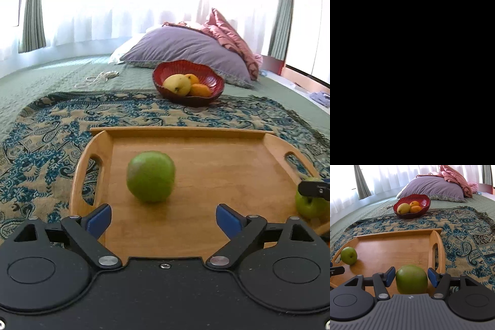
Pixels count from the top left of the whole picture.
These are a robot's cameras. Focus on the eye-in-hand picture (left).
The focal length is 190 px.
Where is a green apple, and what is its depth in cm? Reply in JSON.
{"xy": [151, 176], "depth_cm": 19.2}
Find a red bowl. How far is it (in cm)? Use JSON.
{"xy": [188, 101], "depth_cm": 47.8}
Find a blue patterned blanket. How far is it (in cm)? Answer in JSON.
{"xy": [39, 142], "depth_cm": 30.4}
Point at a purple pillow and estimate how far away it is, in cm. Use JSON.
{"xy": [186, 51], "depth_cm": 80.5}
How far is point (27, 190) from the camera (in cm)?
21.5
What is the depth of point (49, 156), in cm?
27.0
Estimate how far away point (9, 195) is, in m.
0.202
